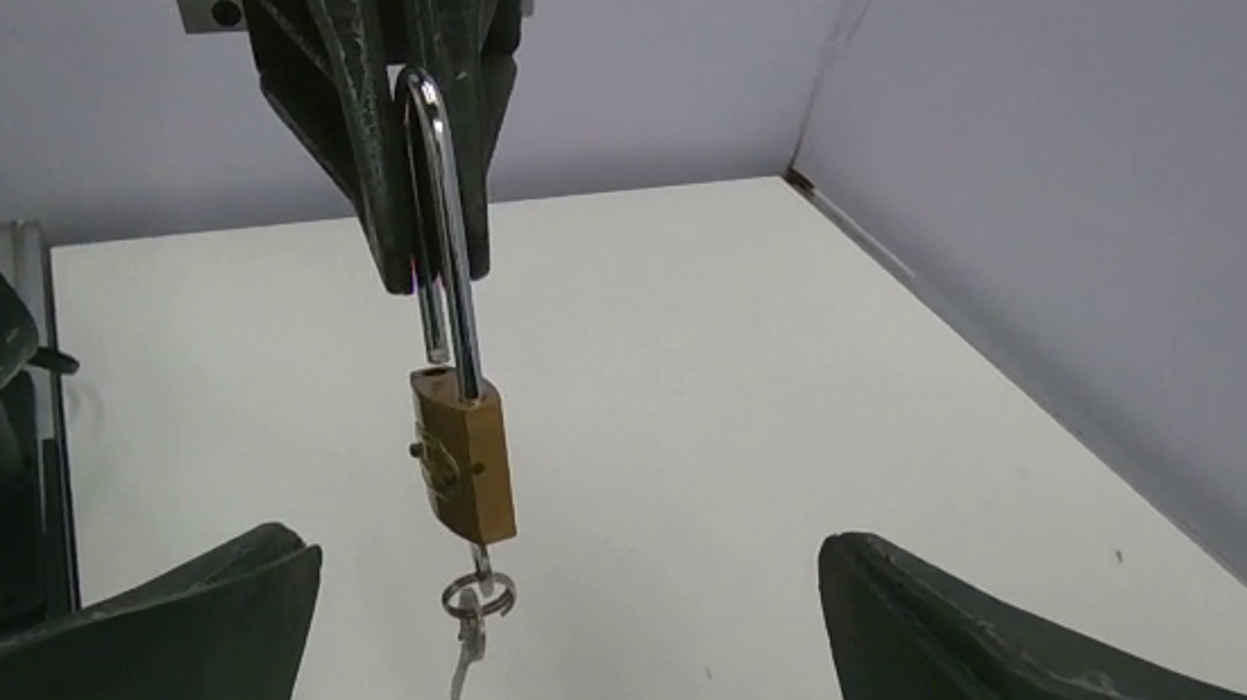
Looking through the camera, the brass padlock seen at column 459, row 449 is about 5.8 inches away.
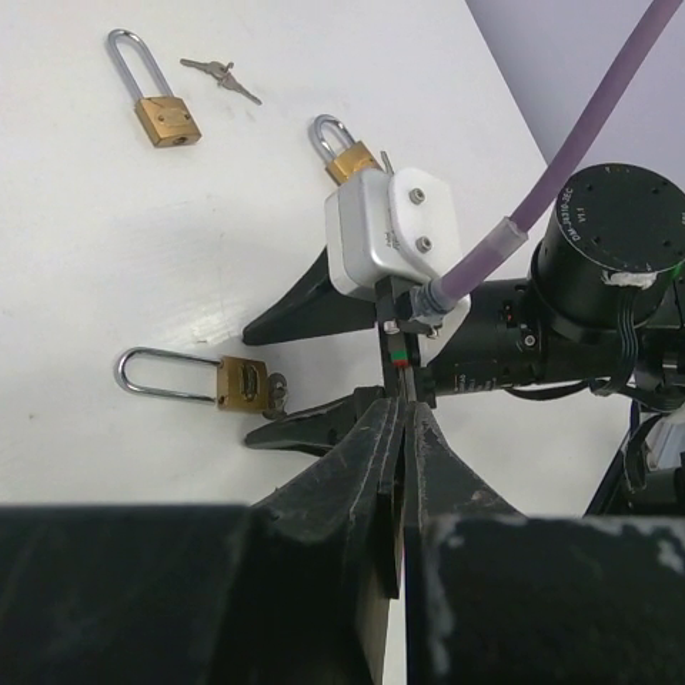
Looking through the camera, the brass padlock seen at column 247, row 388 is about 12.3 inches away.
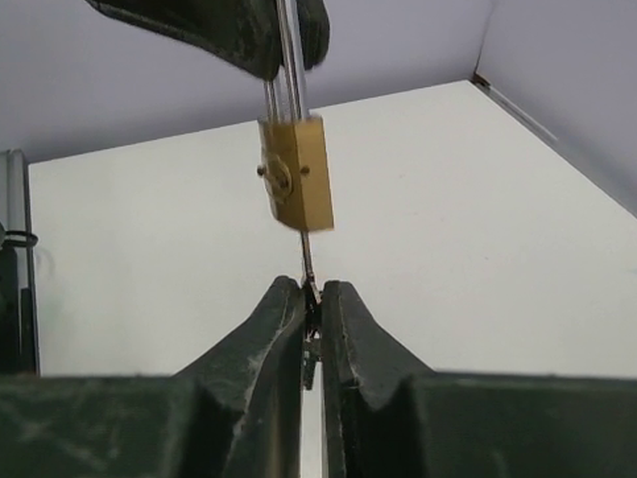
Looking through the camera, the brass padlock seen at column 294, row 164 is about 4.8 inches away.
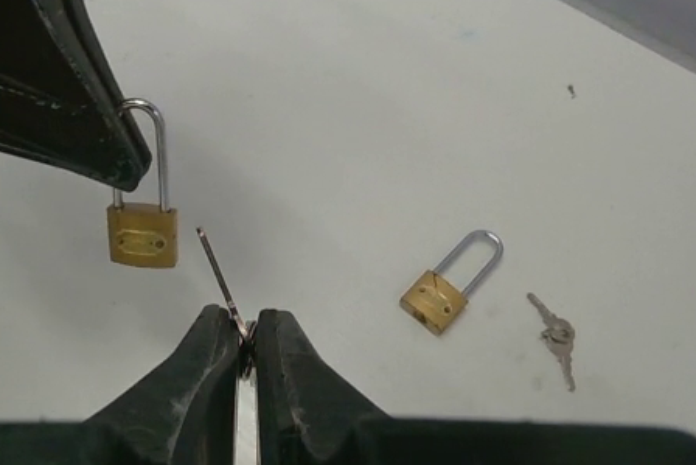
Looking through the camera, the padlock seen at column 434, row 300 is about 13.8 inches away.
